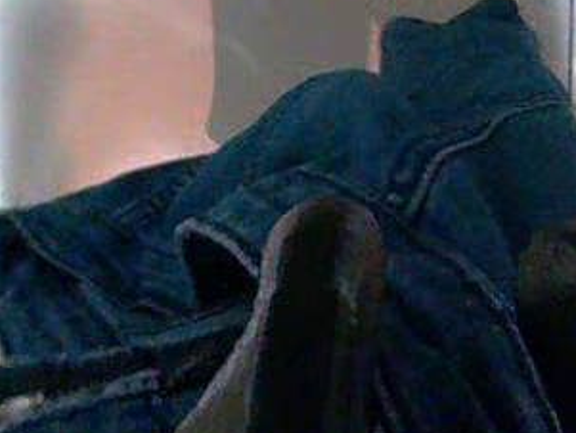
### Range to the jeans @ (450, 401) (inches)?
3.6 inches

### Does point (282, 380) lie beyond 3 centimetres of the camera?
Yep

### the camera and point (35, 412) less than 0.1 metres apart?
Nope

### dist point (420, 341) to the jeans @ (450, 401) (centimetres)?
0.9 centimetres

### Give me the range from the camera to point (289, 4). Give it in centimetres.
64.1 centimetres

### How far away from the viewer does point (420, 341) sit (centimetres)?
9.9 centimetres

